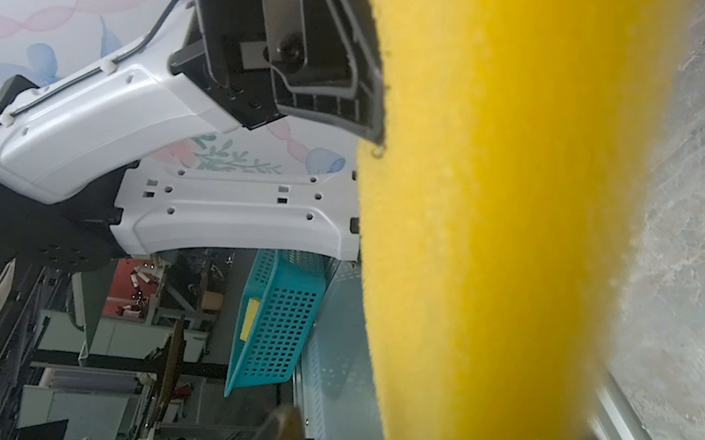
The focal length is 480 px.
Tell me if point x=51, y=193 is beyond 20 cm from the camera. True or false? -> true
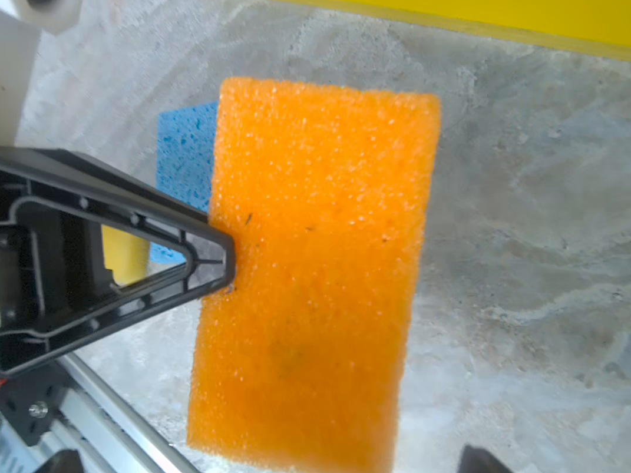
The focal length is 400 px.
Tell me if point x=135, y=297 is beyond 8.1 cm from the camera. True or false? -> true
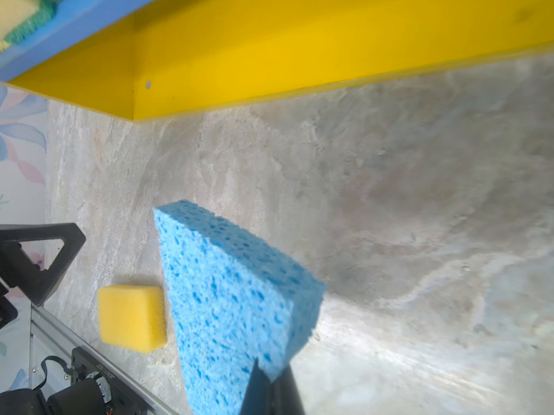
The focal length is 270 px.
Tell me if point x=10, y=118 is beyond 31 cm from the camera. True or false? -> true
